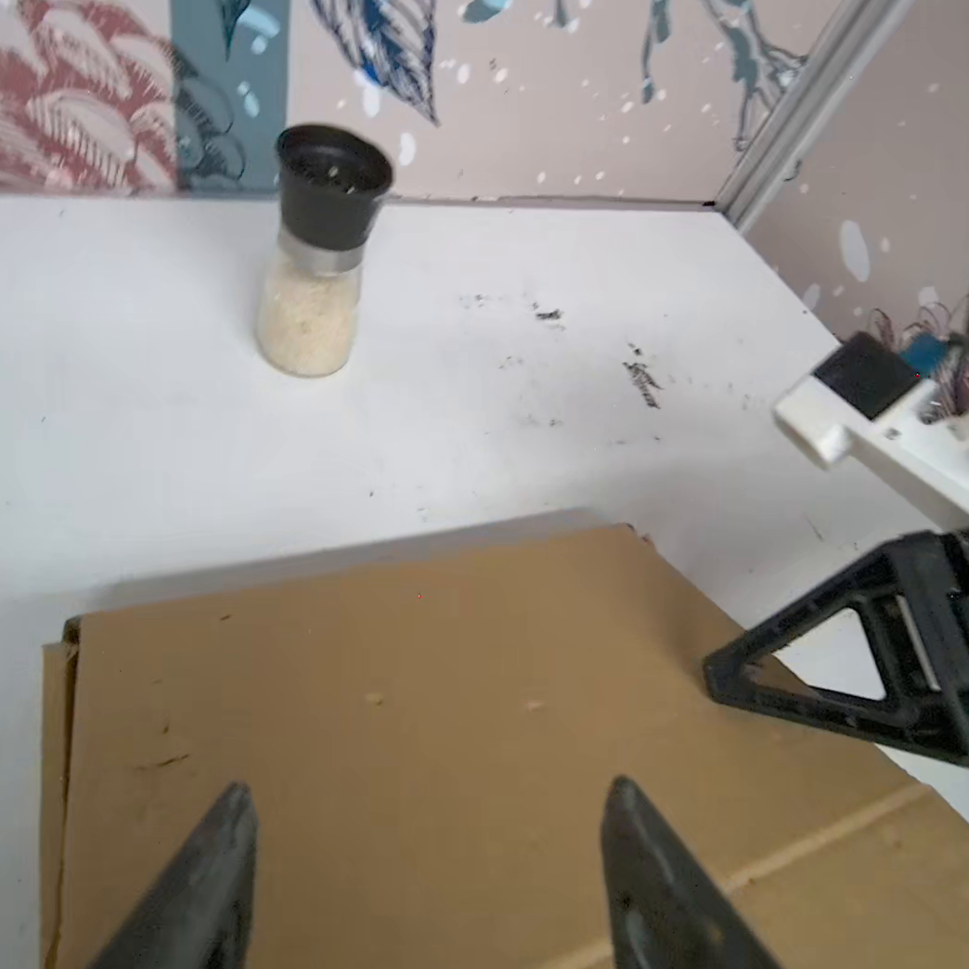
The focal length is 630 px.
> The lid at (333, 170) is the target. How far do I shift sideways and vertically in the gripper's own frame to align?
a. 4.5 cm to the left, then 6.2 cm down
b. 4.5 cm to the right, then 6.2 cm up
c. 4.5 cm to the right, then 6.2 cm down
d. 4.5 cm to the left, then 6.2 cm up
d
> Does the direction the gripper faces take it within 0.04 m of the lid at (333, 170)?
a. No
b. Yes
a
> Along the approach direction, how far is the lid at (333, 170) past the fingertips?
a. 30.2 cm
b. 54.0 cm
a
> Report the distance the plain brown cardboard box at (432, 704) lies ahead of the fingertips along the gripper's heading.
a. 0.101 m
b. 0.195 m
a
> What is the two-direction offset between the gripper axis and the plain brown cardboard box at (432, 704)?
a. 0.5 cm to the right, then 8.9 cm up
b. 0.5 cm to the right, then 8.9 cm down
b
